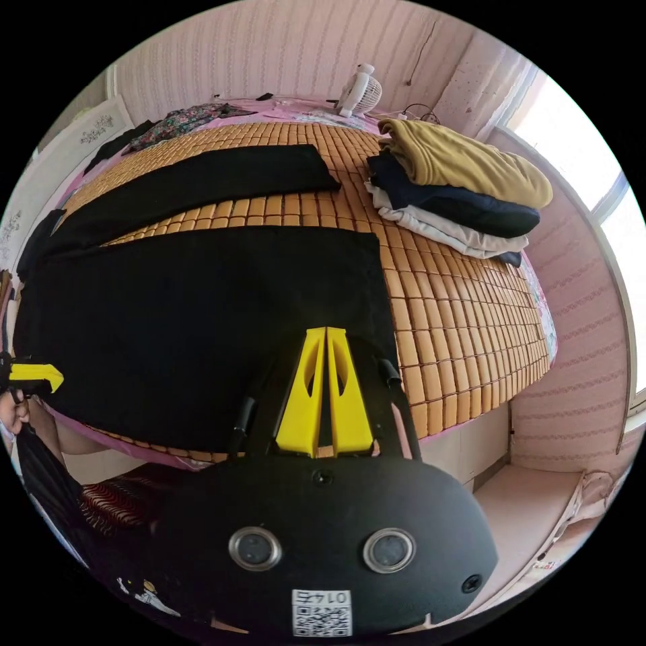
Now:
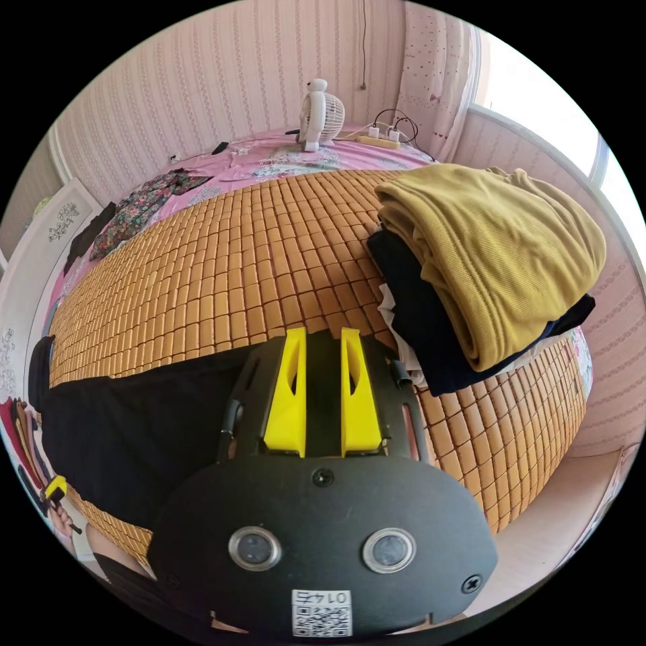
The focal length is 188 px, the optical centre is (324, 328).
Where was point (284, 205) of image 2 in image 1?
[314, 136]
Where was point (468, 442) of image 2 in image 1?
[425, 274]
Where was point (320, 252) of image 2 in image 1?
[333, 157]
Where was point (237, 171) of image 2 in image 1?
[279, 113]
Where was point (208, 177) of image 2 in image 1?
[253, 112]
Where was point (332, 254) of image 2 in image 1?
[341, 160]
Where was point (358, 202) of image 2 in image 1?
[369, 147]
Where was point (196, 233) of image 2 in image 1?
[241, 136]
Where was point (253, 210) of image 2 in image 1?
[289, 133]
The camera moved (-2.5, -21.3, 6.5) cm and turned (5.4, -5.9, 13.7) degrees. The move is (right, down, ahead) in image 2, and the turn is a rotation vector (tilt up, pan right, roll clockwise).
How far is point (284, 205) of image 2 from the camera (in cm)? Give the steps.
In image 1: (314, 136)
Lens distortion: too large to triangulate
Depth ~ 33.6 cm
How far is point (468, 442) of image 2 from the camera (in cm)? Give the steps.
In image 1: (425, 274)
Lens distortion: too large to triangulate
Depth ~ 15.3 cm
